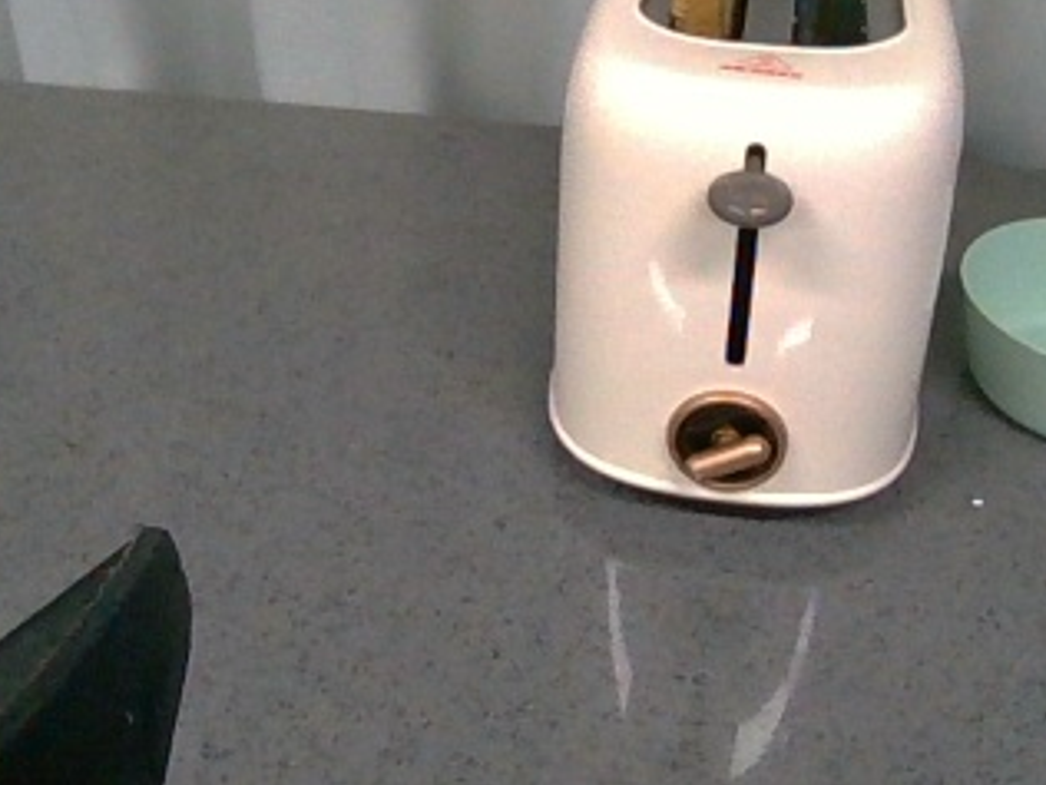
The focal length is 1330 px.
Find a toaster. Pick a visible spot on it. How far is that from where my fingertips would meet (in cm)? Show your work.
Where the fingertips would meet: pixel (700, 586), depth ≈ 10.2 cm
Toaster: pixel (759, 180), depth ≈ 36.8 cm
Forward = object depth - fingertip depth = 36.8 - 10.2 = 26.6 cm
Right of the fingertips ≈ 4.0 cm
Down from the fingertips ≈ -5.7 cm
Total distance = √(forward² + right² + down²) = √(26.6² + 4.0² + (-5.7)²) = 27.5 cm
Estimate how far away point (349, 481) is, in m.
0.479
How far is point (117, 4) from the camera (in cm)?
75.6
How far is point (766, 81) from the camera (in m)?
0.383
